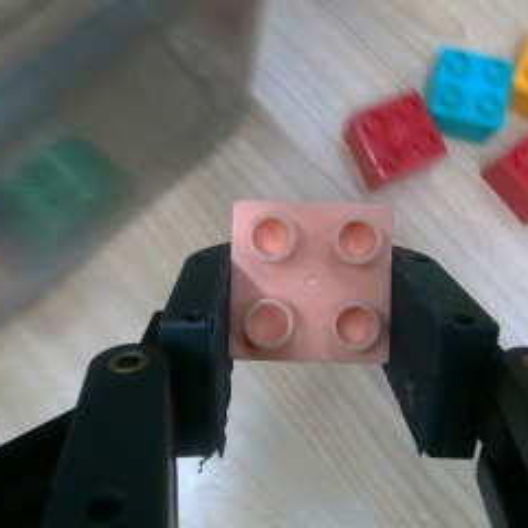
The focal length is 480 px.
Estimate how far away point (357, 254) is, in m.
0.104
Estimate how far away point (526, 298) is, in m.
0.207
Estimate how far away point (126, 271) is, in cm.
20.9
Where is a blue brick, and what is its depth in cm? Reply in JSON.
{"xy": [471, 80], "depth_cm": 20.3}
